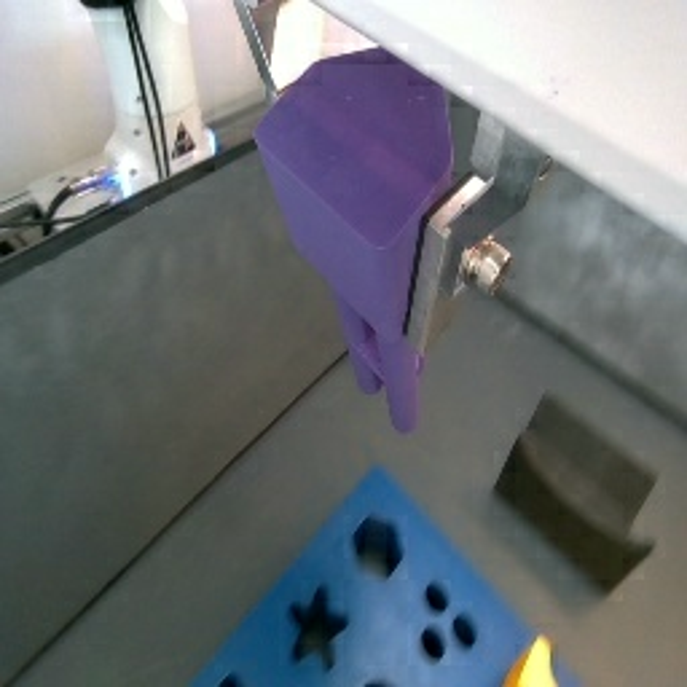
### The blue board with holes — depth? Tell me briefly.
Somewhere near 0.329 m.

